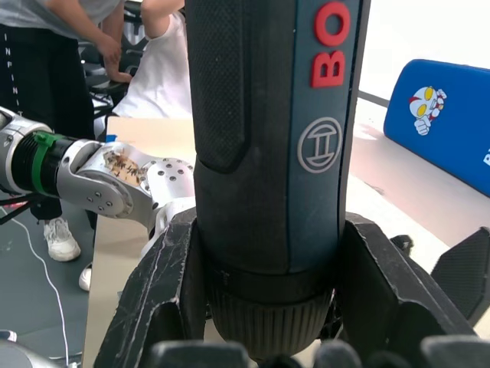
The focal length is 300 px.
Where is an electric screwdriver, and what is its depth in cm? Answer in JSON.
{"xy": [274, 64], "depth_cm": 5.4}
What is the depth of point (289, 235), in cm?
6.4
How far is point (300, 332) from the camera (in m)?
0.079
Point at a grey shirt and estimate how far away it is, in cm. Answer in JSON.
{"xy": [17, 13], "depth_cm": 93.9}
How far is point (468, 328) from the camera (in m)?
0.054
